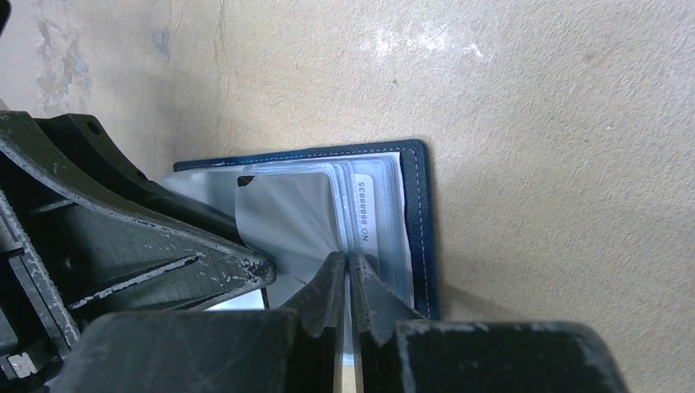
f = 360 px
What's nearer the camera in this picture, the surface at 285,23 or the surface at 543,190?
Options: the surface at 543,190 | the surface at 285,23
the surface at 543,190
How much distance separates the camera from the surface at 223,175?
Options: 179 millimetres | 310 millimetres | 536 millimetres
179 millimetres
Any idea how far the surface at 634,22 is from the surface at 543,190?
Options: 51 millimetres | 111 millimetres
51 millimetres
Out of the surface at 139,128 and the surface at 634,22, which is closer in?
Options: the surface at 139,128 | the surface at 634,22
the surface at 634,22
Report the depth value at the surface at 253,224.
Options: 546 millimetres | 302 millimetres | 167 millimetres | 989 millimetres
167 millimetres
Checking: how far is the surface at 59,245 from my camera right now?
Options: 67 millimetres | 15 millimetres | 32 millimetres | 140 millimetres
140 millimetres
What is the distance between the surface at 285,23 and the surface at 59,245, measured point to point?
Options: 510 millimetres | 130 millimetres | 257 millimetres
130 millimetres
